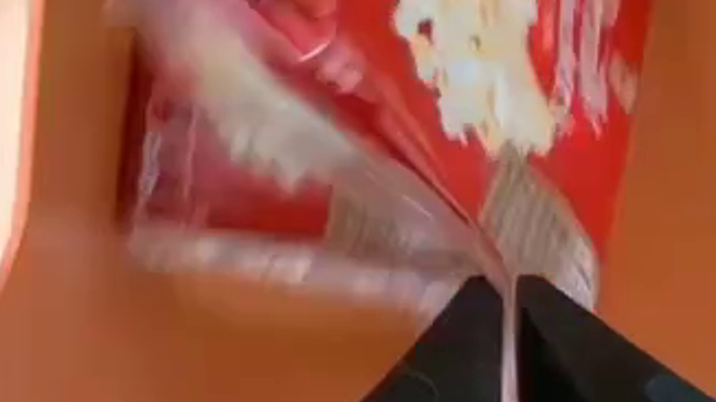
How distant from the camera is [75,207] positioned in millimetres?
192

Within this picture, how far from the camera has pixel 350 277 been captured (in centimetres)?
23.6

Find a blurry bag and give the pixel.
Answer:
[405,42]

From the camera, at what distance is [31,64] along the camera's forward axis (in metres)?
0.15

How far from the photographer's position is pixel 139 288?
21.8 centimetres

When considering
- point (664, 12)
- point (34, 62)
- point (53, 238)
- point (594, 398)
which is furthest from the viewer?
point (664, 12)

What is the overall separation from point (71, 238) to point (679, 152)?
16.7 centimetres

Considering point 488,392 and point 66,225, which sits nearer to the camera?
point 488,392

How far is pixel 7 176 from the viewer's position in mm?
236

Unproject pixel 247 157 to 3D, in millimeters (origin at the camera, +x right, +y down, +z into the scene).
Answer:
(-33, -14, 222)

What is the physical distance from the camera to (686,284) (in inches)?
7.42

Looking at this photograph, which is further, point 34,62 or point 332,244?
point 332,244

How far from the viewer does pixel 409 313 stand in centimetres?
24.1

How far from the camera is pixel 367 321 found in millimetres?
240

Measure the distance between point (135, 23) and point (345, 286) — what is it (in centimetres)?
10.2

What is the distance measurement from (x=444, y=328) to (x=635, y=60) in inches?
6.37

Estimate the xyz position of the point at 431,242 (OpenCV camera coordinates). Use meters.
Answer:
(0.025, 0.014, 0.235)

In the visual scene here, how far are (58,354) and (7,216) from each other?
8.3 cm
